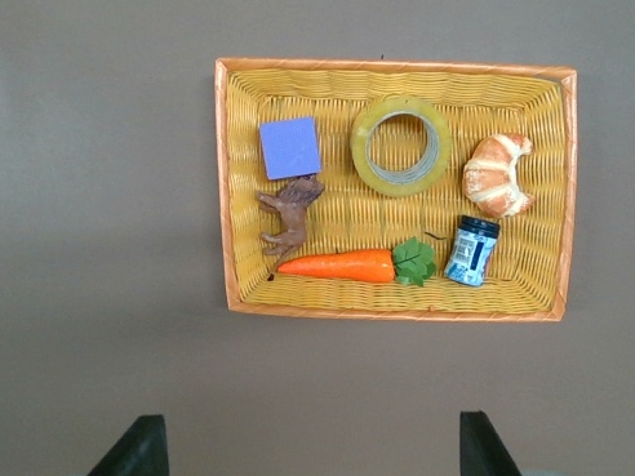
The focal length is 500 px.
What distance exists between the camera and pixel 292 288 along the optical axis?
0.607 meters

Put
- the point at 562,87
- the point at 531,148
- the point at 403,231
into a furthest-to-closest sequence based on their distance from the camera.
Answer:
the point at 403,231 > the point at 531,148 > the point at 562,87

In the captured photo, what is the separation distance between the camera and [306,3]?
589mm

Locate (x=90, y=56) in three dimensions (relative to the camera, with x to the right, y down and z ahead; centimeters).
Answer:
(-27.1, -21.8, 61.2)

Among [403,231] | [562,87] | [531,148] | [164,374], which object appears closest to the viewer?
[562,87]

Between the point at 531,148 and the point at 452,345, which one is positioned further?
the point at 452,345

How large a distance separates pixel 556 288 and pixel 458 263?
117 mm

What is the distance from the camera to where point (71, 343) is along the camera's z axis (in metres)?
0.662

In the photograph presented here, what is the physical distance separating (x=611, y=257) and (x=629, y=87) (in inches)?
8.23

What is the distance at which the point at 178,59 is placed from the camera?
1.992 feet

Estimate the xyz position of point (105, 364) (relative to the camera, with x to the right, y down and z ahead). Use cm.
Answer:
(-27.5, 16.4, 66.3)

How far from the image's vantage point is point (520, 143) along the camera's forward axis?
556 millimetres

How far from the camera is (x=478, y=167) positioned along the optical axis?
569mm

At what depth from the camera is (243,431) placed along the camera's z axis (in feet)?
2.179

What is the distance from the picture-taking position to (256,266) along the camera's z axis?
0.608 meters

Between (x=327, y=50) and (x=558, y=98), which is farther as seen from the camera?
(x=327, y=50)

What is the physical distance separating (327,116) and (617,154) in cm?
35.9

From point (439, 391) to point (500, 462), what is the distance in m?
0.559

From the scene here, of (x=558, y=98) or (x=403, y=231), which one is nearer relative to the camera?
(x=558, y=98)

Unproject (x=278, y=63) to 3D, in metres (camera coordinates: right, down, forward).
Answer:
(-0.041, -0.184, 0.530)

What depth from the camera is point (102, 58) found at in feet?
2.007

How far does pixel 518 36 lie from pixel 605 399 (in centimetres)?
47.7

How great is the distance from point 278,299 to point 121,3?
15.61 inches
